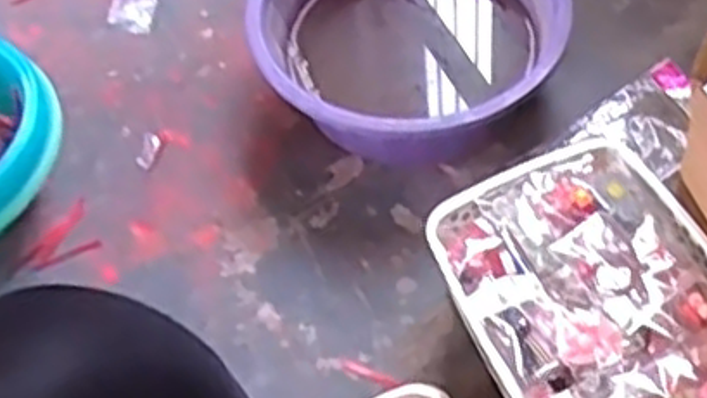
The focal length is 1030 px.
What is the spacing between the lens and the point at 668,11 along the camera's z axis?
1049 millimetres

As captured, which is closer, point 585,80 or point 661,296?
point 661,296

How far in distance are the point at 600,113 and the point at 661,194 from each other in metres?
0.165

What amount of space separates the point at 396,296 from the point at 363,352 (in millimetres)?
61

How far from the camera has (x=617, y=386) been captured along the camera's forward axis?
28.37 inches

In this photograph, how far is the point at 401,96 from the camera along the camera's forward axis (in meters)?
0.977

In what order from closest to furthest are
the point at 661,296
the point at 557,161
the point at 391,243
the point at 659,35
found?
the point at 661,296
the point at 557,161
the point at 391,243
the point at 659,35

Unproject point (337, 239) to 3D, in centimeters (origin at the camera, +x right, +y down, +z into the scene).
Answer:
(-1.3, 3.7, 95.5)

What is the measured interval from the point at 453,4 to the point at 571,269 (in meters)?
0.360

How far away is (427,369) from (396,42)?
13.45 inches

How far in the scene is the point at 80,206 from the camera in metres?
0.987

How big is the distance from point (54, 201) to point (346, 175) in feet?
0.912

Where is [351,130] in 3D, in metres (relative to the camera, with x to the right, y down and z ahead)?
(-0.001, -0.059, 0.877)

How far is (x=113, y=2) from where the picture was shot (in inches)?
44.05

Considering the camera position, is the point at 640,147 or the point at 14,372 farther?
the point at 640,147

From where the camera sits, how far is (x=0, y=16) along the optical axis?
116.1 centimetres

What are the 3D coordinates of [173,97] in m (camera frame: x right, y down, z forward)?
(-0.181, -0.104, 1.063)

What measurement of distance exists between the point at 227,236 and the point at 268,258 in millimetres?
47

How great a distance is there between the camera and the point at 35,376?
37.3 cm

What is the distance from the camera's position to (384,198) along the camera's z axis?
0.961m

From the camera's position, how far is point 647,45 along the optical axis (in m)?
1.030

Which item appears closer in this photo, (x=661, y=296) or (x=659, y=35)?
(x=661, y=296)

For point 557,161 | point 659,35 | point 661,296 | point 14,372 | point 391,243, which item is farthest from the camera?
point 659,35
